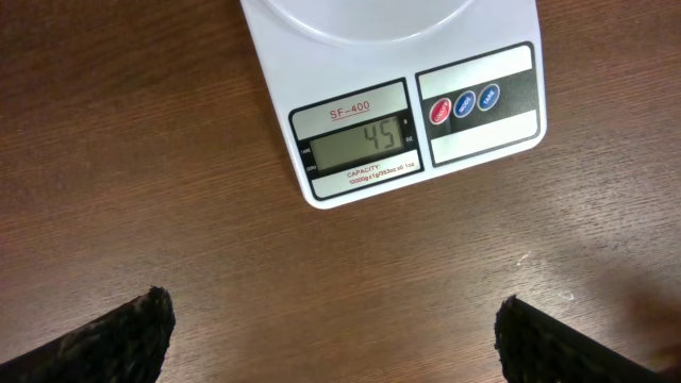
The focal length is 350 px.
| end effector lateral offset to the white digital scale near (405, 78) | 36 mm to the right |
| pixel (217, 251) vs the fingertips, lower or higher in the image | higher |
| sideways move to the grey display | 19 mm to the right |
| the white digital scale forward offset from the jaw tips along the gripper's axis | 128 mm |
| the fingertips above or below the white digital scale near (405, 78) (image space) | below |
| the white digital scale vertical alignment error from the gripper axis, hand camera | 45 mm up |
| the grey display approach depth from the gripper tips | 122 mm |
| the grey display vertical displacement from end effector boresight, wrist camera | 12 mm up |
